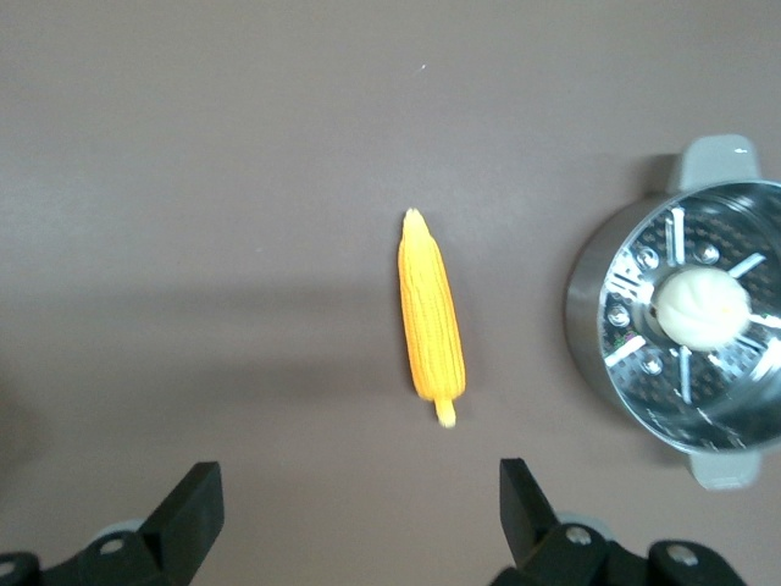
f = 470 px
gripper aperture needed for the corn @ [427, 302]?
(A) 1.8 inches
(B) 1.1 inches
(A) 1.8 inches
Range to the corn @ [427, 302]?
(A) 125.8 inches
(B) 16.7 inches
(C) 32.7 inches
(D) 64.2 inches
(B) 16.7 inches
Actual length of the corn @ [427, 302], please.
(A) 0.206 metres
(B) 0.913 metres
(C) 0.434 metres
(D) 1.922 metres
(A) 0.206 metres
